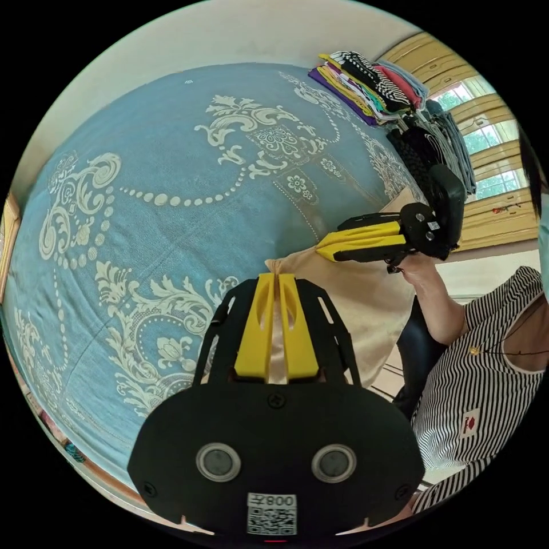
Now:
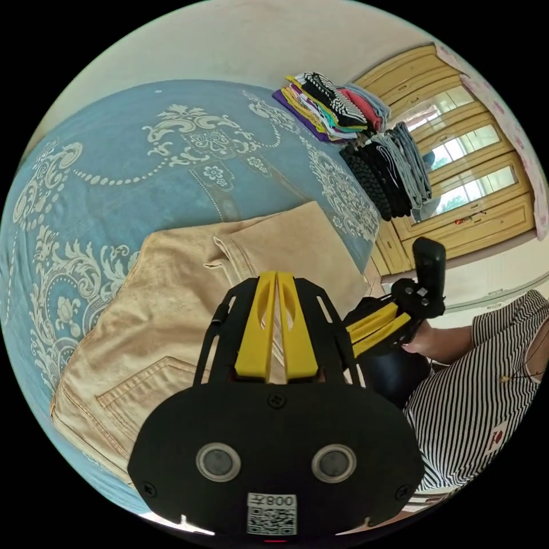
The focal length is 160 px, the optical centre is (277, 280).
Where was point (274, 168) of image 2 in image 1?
[345, 170]
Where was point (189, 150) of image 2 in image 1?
[263, 156]
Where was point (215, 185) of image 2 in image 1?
[303, 198]
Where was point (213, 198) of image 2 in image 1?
[304, 215]
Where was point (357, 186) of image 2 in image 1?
[408, 175]
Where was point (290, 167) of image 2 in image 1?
[356, 166]
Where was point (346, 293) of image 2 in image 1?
[407, 294]
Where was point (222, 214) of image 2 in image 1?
[316, 232]
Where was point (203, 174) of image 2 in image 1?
[288, 187]
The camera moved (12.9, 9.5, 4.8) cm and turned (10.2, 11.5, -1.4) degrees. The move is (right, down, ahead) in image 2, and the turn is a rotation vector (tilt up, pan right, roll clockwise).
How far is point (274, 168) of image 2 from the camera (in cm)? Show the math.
Same point in image 1: (345, 170)
Lens distortion: too large to triangulate
Estimated depth: about 41.7 cm
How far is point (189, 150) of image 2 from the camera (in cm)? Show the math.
Same point in image 1: (263, 156)
Lens distortion: too large to triangulate
Estimated depth: about 28.2 cm
